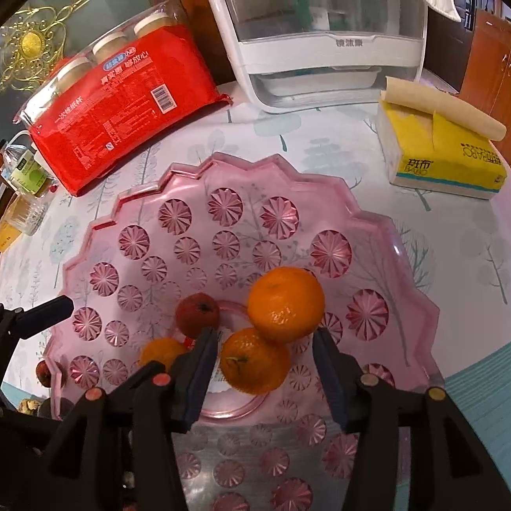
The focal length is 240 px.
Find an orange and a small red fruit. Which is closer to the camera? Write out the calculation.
Orange: pixel (286, 300), depth ≈ 12.7 cm
Small red fruit: pixel (197, 313), depth ≈ 15.9 cm
Depths: 12.7 < 15.9
Answer: orange
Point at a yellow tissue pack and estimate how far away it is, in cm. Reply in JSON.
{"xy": [428, 151], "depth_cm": 15.3}
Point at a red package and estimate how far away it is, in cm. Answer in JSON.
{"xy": [157, 80], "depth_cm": 22.4}
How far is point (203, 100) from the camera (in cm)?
27.1
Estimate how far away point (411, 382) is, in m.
0.093
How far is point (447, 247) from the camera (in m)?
0.170
